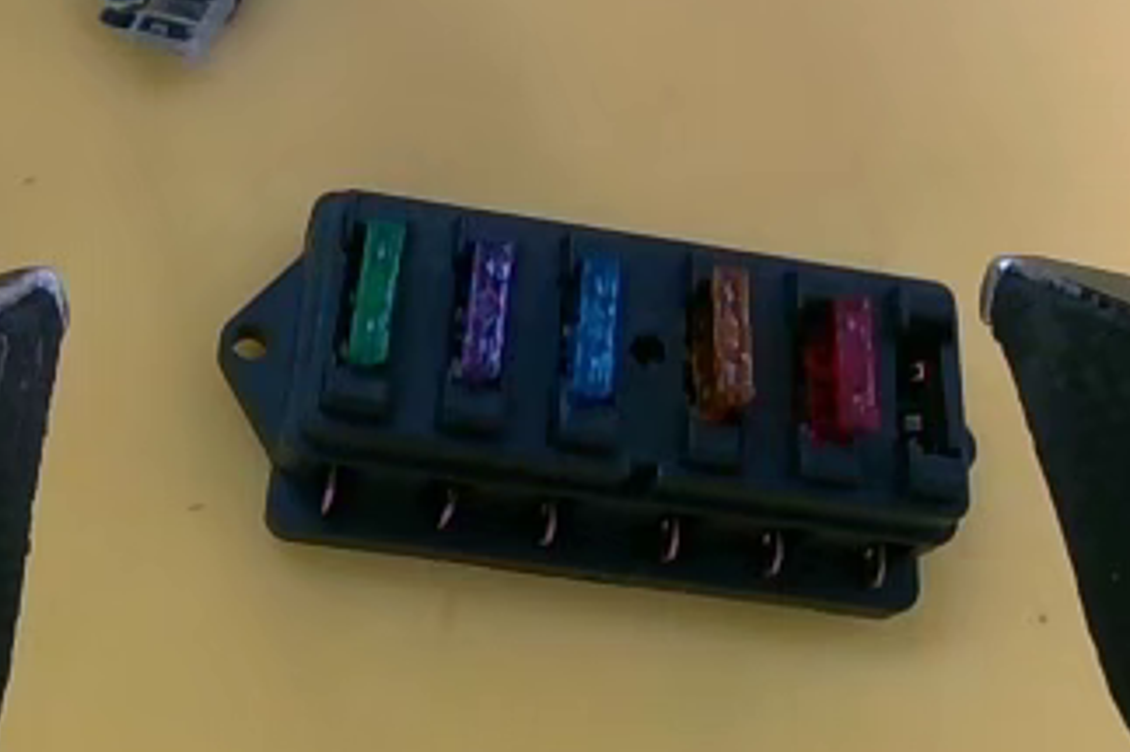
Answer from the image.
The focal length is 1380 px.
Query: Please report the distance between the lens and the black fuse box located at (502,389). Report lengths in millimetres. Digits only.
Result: 166
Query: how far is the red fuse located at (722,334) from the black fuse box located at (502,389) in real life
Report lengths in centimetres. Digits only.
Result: 2.9
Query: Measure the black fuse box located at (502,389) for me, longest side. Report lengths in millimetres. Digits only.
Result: 96
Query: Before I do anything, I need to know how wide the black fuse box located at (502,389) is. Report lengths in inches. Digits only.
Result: 1.7
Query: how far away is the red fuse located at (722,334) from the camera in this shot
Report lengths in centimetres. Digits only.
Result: 17.2
